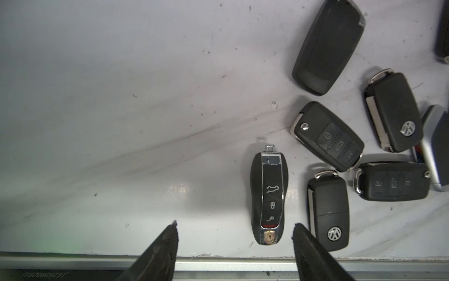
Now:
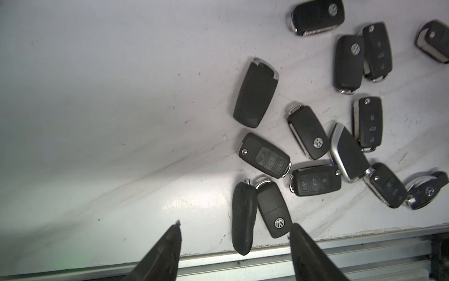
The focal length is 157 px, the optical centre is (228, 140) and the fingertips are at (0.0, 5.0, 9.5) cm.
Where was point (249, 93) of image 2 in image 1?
[324, 40]
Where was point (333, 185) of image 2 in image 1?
[417, 191]
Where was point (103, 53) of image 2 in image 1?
out of view
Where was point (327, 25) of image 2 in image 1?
out of view
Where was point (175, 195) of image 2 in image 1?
[198, 176]
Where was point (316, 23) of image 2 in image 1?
out of view
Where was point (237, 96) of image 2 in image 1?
[299, 47]
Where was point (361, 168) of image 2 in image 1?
out of view
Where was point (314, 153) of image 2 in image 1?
[399, 143]
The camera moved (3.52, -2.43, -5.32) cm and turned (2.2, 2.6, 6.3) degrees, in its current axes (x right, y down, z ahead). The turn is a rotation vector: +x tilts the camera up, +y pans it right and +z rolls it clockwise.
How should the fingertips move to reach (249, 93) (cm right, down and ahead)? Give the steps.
Match in image 1: (324, 40)
Lens distortion: small
With the camera's turn undone = (324, 40) rotated by (-2.2, -2.6, -6.3) degrees = (302, 42)
Disparity in x = 302 - 249 = 53 px
Pixels from centre = 302 - 228 = 74 px
Depth = (focal length * move right - pixels from centre * move ahead) / disparity = (157 * 3.52 - 74 * (-5.32)) / 53 = (552.64 - (-393.68)) / 53 = 946.32 / 53 = 17.9 cm
Right of the camera: about 2.4 cm
Down from the camera: about -5.0 cm
Offset = (right, down, depth) - fingertips = (2.4, -5.0, 17.9) - (0.0, 5.0, 9.5) = (2.4, -10.0, 8.4) cm
Between the fingers? no
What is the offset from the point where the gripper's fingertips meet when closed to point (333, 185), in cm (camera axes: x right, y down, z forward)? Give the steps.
Match in image 1: (417, 191)
Lens distortion: small
With the camera's turn undone = (417, 191) rotated by (-2.2, -2.6, -6.3) degrees = (407, 175)
Disparity in x = 407 - 333 = 74 px
Pixels from centre = 407 - 228 = 179 px
Depth = (focal length * move right - pixels from centre * move ahead) / disparity = (157 * 3.52 - 179 * (-5.32)) / 74 = (552.64 - (-952.28)) / 74 = 1504.92 / 74 = 20.3 cm
Right of the camera: about 13.6 cm
Down from the camera: about 5.5 cm
Offset = (right, down, depth) - fingertips = (13.6, 5.5, 20.3) - (0.0, 5.0, 9.5) = (13.6, 0.5, 10.8) cm
Between the fingers? no
